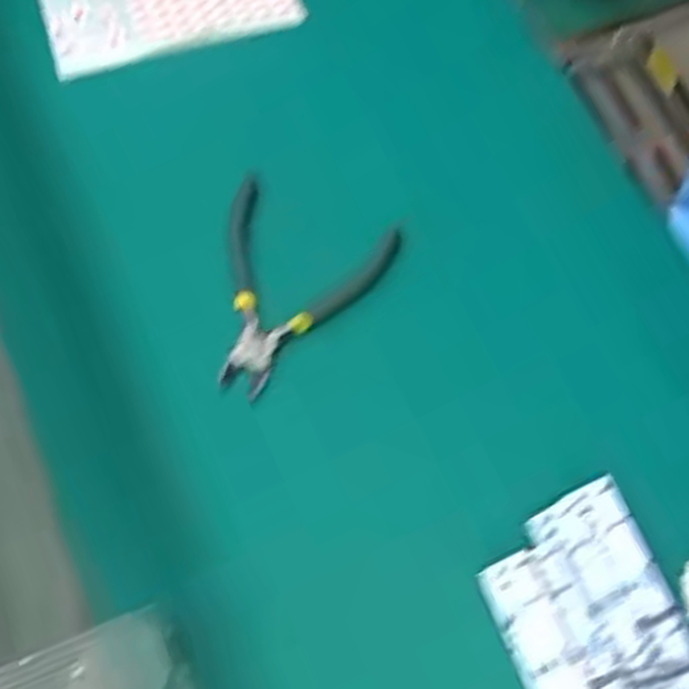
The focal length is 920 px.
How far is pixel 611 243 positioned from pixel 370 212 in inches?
10.10

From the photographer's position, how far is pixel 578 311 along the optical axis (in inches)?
38.48

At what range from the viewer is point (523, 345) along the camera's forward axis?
3.241 ft

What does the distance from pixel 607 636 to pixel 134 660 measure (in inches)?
8.10

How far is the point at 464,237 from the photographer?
0.962 m

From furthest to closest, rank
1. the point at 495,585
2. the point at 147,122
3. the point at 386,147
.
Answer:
the point at 386,147 > the point at 147,122 > the point at 495,585

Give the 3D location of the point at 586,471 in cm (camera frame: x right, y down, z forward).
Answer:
(25.2, 13.0, 98.2)

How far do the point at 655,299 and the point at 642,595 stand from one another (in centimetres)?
61.1

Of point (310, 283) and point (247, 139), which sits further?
point (310, 283)

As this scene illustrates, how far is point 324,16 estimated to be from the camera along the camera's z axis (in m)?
0.777

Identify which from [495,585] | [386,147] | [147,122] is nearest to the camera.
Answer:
[495,585]

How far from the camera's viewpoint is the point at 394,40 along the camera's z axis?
82.4 cm

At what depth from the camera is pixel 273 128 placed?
2.785ft

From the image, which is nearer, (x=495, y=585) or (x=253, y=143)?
(x=495, y=585)

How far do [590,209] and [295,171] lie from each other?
31.9 centimetres

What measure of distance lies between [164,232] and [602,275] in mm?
455

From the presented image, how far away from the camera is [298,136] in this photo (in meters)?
0.860

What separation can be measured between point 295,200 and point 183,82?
169mm

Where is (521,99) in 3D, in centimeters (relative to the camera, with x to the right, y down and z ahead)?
(17.5, -24.5, 90.4)

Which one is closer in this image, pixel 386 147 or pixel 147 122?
pixel 147 122

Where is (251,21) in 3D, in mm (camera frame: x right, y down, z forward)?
(-59, -205, 565)

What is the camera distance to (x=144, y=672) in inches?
15.59

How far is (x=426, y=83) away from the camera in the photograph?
0.866 meters
